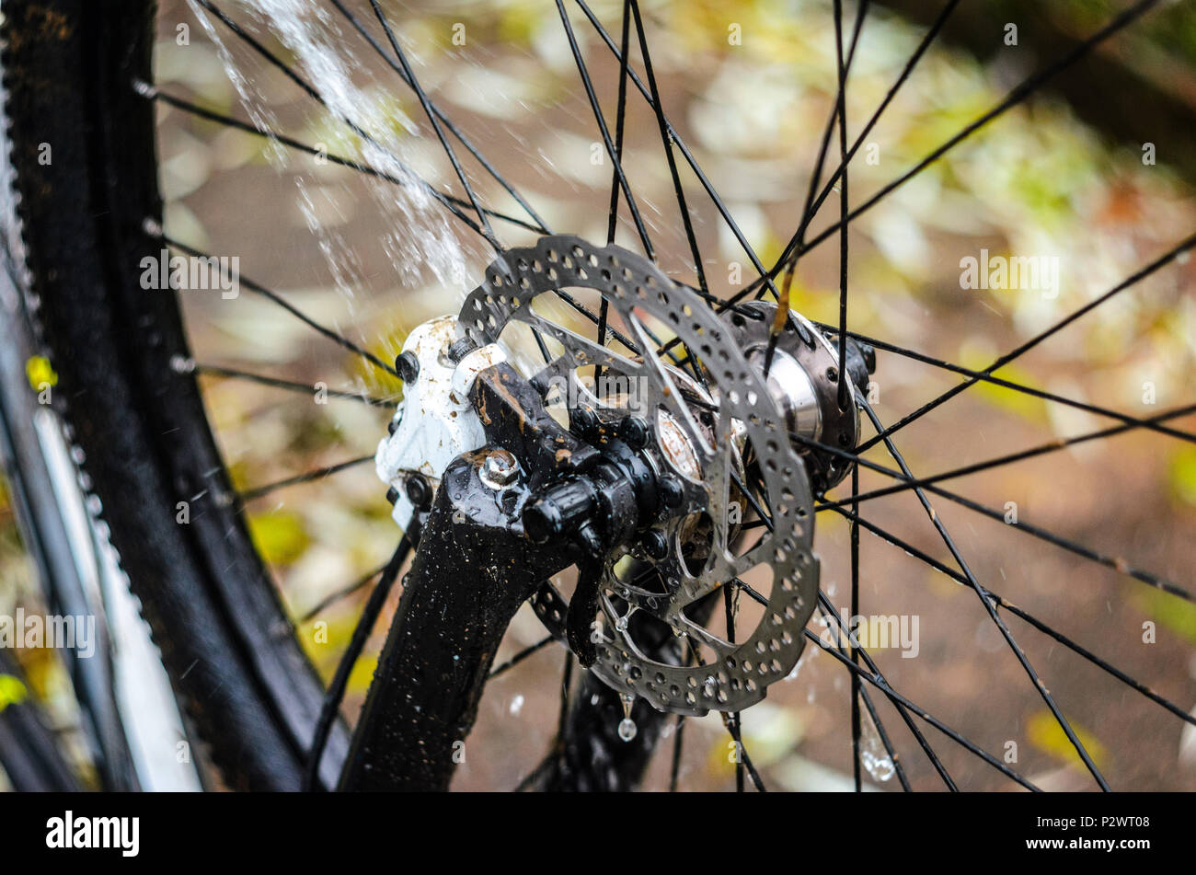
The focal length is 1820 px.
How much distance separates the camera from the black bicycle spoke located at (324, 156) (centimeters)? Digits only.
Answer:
69.6
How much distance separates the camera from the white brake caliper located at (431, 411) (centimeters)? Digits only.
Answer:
57.1
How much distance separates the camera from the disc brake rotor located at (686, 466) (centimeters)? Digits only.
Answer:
52.7
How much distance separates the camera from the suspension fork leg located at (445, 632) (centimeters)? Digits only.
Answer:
57.6
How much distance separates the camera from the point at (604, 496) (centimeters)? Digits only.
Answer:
52.7
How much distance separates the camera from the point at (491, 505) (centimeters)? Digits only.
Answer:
54.7
